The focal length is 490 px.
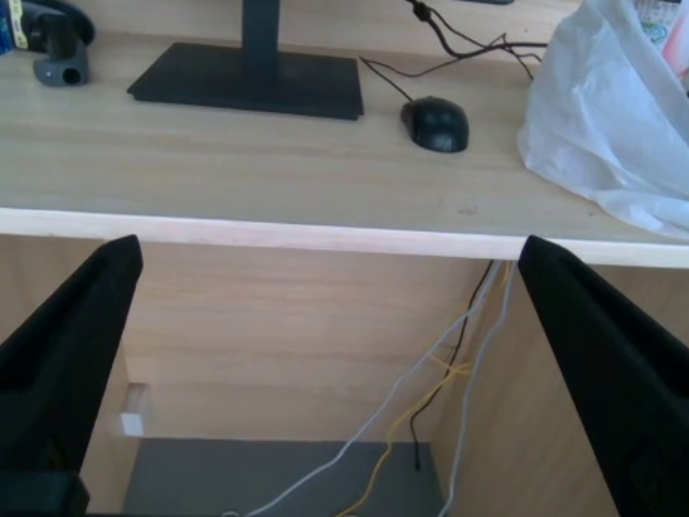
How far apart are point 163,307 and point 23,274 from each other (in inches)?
15.00

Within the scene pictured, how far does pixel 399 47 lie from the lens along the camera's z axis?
71.6 cm

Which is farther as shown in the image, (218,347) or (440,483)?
(440,483)

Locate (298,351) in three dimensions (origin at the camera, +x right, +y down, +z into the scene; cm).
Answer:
(-10.1, 20.3, 104.0)

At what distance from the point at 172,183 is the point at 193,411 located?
3.120ft

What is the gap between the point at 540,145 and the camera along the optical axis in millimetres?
420

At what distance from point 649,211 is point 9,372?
0.40 m

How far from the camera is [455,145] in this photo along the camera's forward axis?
1.446ft

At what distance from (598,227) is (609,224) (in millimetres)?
10

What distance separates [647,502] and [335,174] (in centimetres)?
31.3

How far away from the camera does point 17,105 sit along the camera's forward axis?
16.08 inches

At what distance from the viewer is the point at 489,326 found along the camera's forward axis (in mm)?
953

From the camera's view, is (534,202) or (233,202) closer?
(233,202)

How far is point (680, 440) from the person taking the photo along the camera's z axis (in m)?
0.08

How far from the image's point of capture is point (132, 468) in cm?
110.1

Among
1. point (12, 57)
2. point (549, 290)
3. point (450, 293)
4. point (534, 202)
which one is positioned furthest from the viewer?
point (450, 293)

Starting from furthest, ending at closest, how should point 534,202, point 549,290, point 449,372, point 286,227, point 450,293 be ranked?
point 449,372, point 450,293, point 534,202, point 286,227, point 549,290

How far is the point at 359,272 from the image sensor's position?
927mm

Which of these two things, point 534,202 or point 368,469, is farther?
point 368,469

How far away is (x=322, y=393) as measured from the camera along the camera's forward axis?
3.694 feet

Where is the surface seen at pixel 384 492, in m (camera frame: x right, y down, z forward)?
(0.093, 0.550, 1.139)

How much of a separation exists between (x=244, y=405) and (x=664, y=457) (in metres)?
1.14

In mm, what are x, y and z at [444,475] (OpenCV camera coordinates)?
(231, 507, 1143)
